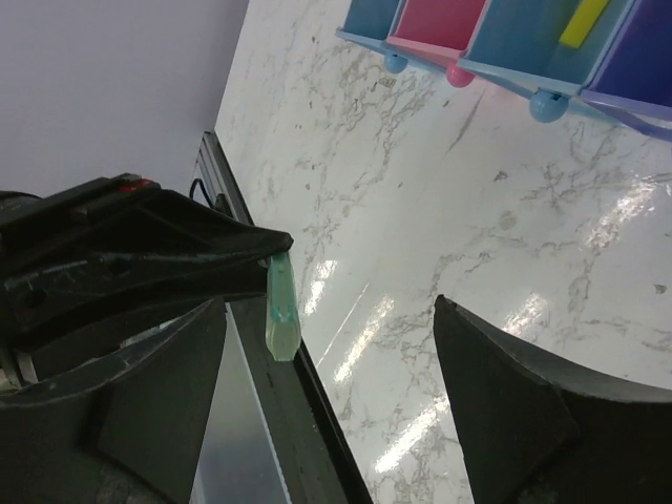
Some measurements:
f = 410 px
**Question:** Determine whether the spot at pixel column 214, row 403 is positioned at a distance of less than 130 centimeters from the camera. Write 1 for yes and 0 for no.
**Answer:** 1

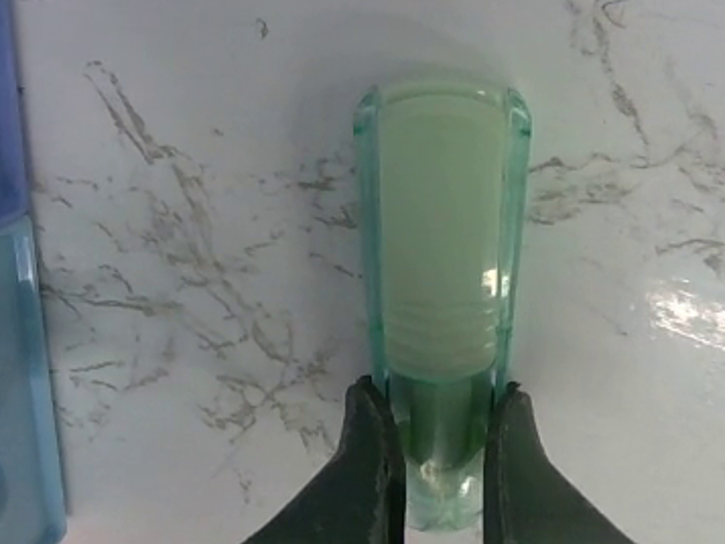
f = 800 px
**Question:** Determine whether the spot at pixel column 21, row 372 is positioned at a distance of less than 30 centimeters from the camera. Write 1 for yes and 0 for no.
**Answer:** 1

